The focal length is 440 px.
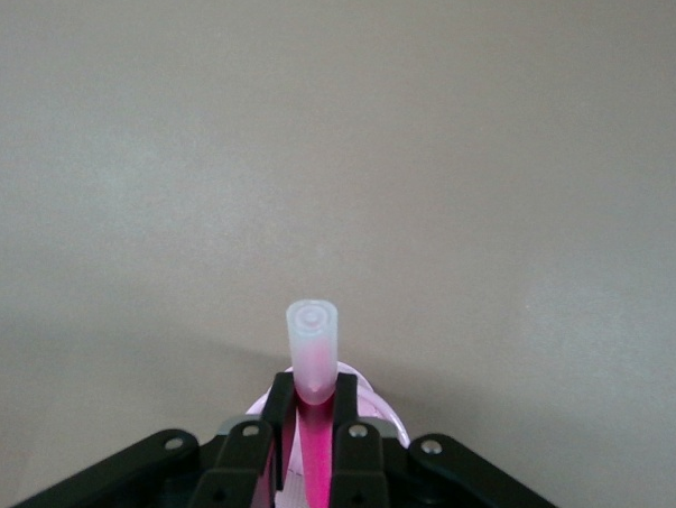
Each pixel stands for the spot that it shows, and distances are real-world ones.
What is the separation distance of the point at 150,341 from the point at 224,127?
0.530ft

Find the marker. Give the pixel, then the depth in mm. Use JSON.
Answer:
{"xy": [313, 430], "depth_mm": 157}

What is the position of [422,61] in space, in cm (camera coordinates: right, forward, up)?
(6.4, 32.9, 14.7)

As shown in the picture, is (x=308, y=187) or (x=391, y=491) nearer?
(x=391, y=491)

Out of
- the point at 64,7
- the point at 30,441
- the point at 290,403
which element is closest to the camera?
the point at 290,403

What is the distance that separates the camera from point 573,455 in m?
0.303

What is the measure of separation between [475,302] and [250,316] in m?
0.161

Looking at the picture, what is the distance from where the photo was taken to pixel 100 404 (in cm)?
29.5

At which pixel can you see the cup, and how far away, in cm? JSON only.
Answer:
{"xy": [374, 398], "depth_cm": 25.7}

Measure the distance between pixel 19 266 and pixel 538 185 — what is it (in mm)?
378

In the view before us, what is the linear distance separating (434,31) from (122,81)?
0.237m

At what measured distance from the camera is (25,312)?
0.300 meters

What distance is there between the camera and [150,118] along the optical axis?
1.041 feet

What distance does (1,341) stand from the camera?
29.7 centimetres

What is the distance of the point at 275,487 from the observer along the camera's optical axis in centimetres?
12.4

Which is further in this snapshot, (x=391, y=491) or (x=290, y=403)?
(x=290, y=403)

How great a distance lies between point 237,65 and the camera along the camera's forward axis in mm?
324

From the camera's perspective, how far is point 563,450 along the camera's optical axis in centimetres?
30.3

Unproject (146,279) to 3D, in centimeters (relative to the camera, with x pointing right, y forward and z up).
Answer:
(-13.5, 30.5, -1.8)
